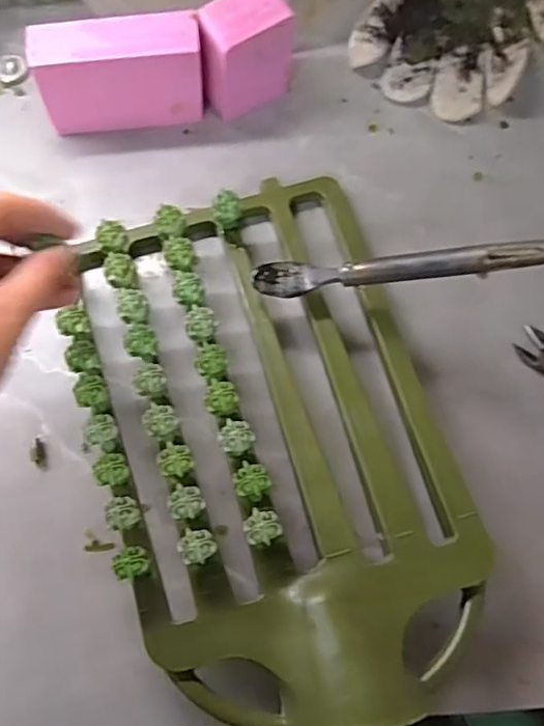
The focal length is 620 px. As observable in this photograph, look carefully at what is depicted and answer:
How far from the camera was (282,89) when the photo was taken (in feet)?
1.555

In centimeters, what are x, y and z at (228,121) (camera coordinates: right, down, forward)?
(-3.4, -17.3, 46.6)

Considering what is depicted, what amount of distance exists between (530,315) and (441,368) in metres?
0.072

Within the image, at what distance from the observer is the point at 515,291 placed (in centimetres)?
44.5

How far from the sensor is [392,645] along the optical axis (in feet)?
1.049

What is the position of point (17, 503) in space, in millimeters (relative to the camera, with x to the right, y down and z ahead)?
(-162, 90, 370)

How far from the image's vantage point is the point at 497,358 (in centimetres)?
42.7

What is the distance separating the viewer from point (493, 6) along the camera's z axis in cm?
50.7

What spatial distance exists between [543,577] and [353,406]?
0.162m

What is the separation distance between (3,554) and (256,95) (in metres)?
0.360

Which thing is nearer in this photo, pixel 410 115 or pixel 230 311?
pixel 230 311

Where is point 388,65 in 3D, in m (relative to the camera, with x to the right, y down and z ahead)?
(0.083, -0.217, 0.490)

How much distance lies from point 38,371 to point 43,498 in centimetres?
8.5

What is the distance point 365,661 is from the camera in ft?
1.032

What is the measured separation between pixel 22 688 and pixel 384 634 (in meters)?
0.217

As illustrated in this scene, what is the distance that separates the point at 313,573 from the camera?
0.338 meters

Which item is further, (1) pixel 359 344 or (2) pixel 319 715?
(1) pixel 359 344

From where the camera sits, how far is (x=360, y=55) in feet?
1.587

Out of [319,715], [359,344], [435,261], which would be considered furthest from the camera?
[359,344]

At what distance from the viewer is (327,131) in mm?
476

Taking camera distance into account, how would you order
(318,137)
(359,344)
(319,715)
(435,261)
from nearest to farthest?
(319,715)
(435,261)
(359,344)
(318,137)

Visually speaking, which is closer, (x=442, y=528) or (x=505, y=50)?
(x=442, y=528)

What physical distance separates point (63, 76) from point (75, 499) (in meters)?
0.274
